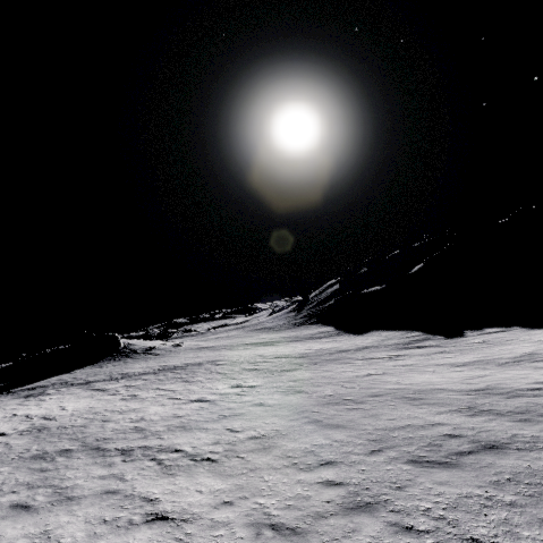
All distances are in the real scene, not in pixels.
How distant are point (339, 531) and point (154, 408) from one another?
43.1 feet

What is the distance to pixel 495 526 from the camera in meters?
5.96

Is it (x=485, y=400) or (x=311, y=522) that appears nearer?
(x=311, y=522)

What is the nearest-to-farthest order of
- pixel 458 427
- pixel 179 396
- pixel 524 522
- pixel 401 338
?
pixel 524 522, pixel 458 427, pixel 179 396, pixel 401 338

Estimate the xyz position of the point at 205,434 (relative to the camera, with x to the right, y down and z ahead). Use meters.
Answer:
(-2.24, 5.71, 12.45)

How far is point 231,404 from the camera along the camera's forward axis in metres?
16.5

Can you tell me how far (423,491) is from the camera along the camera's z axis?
728cm

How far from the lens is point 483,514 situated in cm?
633

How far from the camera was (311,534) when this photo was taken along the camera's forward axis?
6.27 meters

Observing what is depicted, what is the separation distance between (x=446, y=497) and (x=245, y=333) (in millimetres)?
60547

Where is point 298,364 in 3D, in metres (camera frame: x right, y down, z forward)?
(2.01, 7.01, 26.37)

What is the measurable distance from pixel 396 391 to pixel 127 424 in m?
11.3

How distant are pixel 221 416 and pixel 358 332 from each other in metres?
31.8

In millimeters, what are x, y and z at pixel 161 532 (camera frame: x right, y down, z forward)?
(-2029, 4889, 6722)

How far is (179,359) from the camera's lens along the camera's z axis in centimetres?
3783

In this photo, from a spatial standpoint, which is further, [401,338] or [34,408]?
[401,338]

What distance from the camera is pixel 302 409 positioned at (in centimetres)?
1427

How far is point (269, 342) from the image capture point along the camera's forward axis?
46.6m

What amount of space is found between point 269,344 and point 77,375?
20.9 metres

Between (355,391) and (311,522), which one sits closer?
(311,522)

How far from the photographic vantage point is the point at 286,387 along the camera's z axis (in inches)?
746

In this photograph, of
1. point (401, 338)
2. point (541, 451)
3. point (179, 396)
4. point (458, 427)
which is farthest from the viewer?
point (401, 338)

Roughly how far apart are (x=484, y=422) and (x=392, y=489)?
497cm
